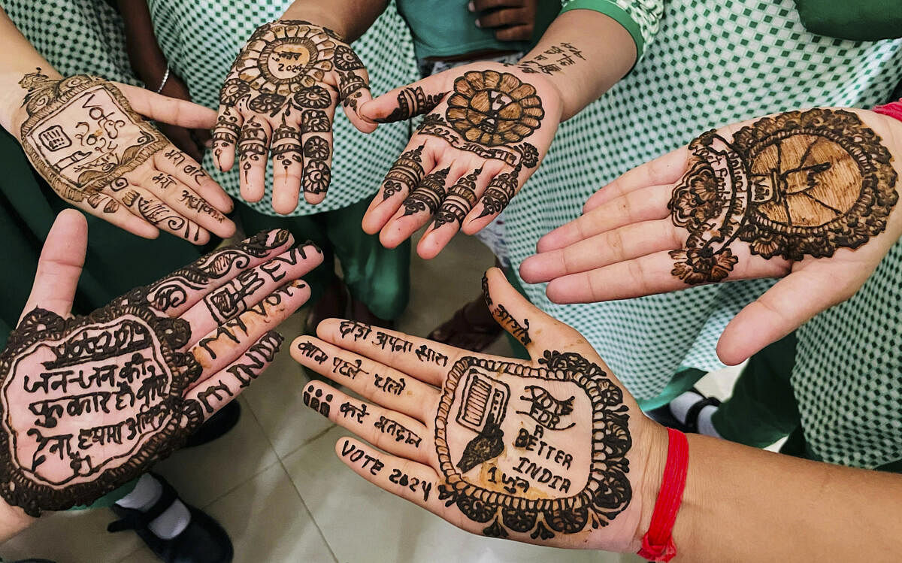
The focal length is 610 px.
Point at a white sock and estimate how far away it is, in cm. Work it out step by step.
Pixel: (149, 499)
Edge pixels: (134, 488), (182, 531)
Size in the image = √((182 - 134)² + (531 - 488)²) = 64 px
Actual size ≈ 8.0 cm
Distance = focal length · actual size / size in the image = 610 · 8.0 / 64 = 76.2 cm
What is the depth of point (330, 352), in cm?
49.3
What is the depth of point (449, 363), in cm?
48.8
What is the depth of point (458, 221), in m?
0.47
